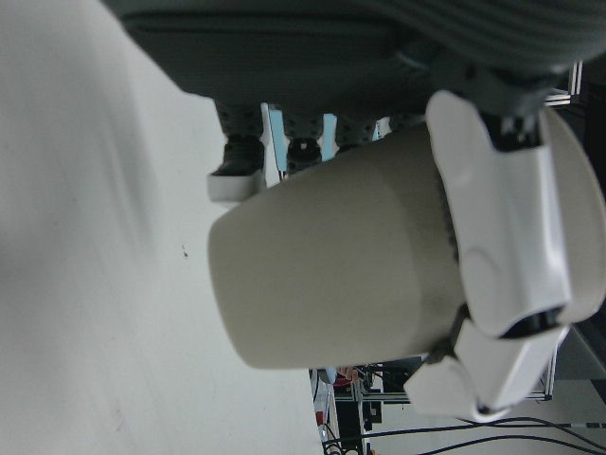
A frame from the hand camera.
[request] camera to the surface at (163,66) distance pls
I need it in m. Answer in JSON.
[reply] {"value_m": 0.09}
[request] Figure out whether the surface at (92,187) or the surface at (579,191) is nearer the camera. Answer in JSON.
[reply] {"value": "surface at (579,191)"}
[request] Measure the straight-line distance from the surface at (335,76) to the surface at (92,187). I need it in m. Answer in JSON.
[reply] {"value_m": 0.16}
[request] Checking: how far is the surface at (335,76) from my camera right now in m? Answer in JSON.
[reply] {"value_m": 0.09}
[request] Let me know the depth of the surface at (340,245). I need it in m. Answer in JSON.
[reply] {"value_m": 0.11}
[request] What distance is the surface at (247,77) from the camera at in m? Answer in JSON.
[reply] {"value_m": 0.09}
